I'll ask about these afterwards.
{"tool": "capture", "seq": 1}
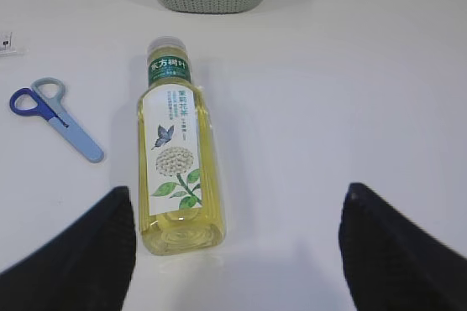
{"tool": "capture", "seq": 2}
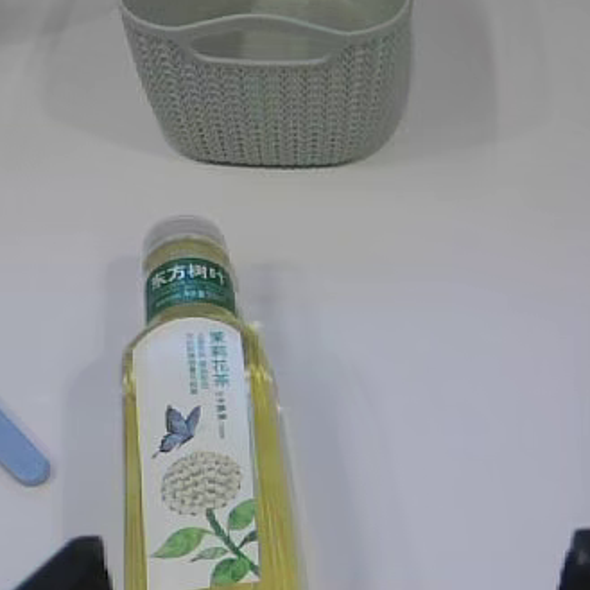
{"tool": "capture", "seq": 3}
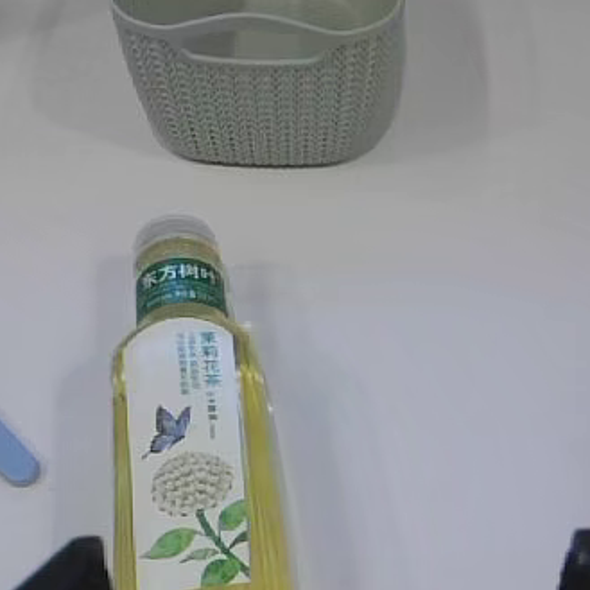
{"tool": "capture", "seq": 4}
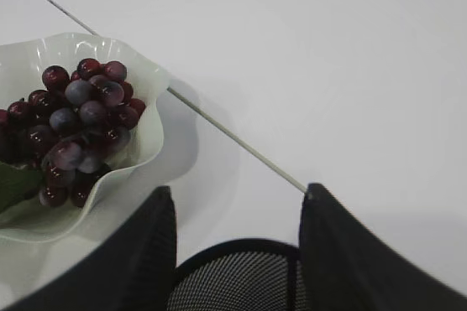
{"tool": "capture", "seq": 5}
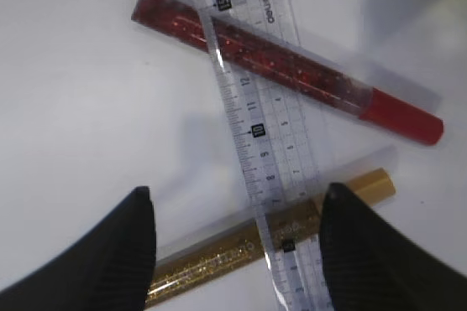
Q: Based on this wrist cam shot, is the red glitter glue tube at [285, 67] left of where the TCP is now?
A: No.
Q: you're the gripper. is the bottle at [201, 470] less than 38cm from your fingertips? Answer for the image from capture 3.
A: Yes.
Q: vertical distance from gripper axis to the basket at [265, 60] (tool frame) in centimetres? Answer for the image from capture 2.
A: Up 3.4cm.
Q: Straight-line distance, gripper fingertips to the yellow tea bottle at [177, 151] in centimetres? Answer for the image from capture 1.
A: 20.0cm.
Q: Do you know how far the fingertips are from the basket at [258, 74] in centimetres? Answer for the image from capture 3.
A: 36.6cm.
